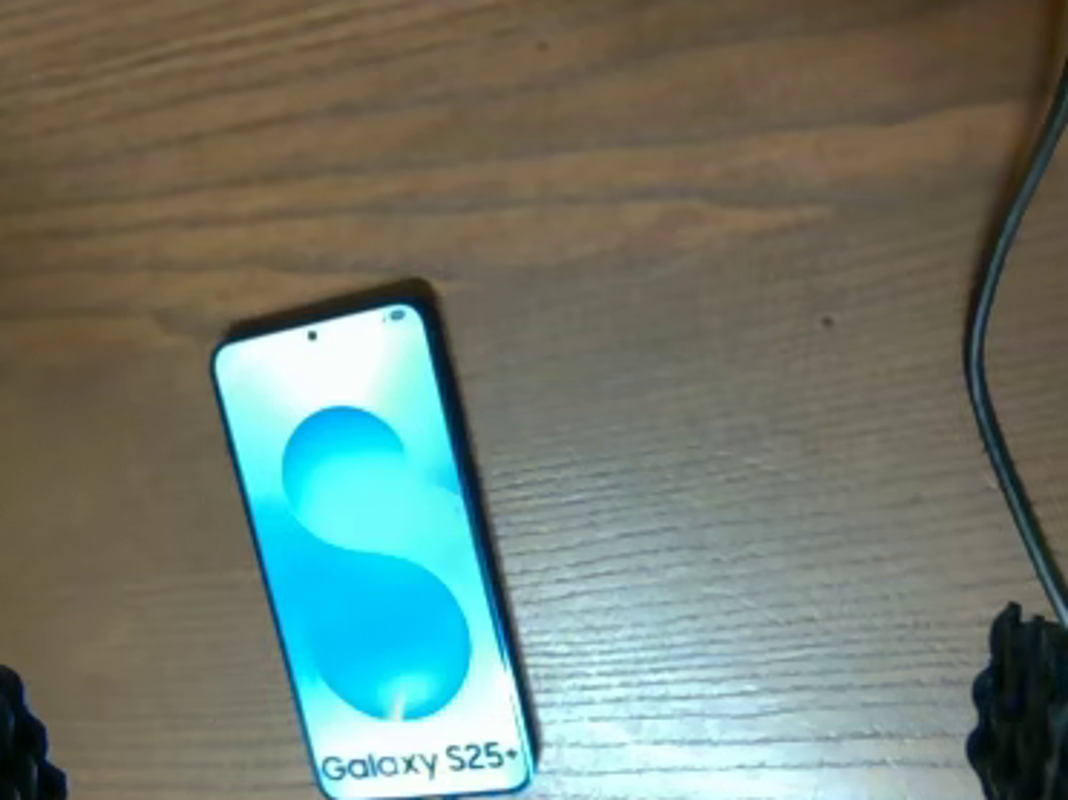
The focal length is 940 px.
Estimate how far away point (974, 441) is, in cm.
25.3
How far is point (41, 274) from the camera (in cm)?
31.2
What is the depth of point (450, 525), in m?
0.282
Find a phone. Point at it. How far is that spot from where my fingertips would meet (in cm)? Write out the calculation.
Where the fingertips would meet: pixel (481, 750), depth: about 9.5 cm
Phone: pixel (329, 372), depth: about 28.4 cm
Forward = object depth - fingertip depth = 28.4 - 9.5 = 18.9 cm
Right of the fingertips: about -4.6 cm
Down from the fingertips: about -4.5 cm
Straight-line distance = sqrt(forward^2 + right^2 + down^2) = sqrt(18.9^2 + (-4.6)^2 + (-4.5)^2) = 20.0 cm
